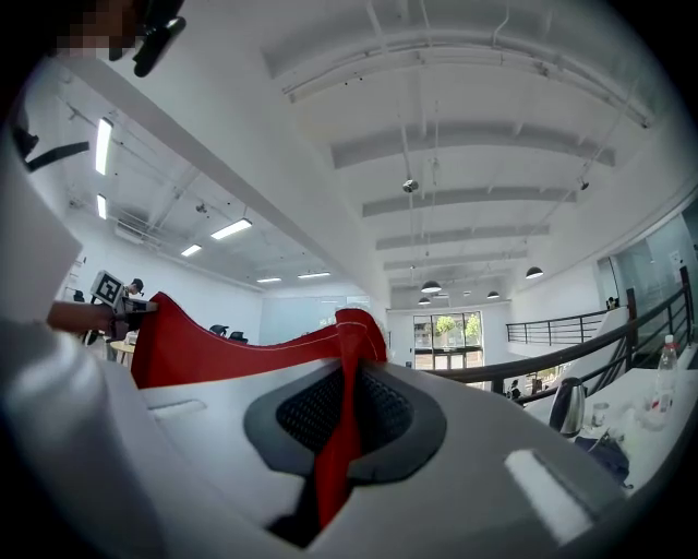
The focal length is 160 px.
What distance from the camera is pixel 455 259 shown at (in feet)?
15.577

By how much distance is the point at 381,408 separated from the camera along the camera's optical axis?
0.250 feet

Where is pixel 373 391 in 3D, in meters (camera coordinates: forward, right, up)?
(0.084, 0.013, -0.066)

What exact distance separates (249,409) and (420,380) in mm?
80

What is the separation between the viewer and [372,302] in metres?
5.361

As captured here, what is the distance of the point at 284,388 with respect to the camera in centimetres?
6.6

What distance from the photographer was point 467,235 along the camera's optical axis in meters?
3.814

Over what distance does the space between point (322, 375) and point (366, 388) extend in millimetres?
31

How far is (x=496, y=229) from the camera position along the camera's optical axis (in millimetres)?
3507

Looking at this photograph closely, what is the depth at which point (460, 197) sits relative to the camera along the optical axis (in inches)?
109.37

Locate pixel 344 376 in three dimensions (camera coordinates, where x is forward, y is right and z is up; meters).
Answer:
(0.097, -0.005, -0.063)

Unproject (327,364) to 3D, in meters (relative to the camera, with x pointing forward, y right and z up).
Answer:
(0.095, -0.015, -0.054)

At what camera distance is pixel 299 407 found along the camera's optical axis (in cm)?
6.5

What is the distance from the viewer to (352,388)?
97 millimetres
